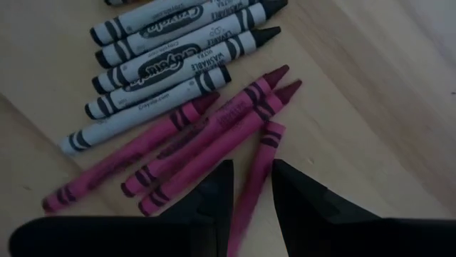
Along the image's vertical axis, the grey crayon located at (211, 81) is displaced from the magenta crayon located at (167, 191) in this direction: up.
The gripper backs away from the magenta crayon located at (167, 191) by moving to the right.
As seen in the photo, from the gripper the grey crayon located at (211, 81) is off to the left.
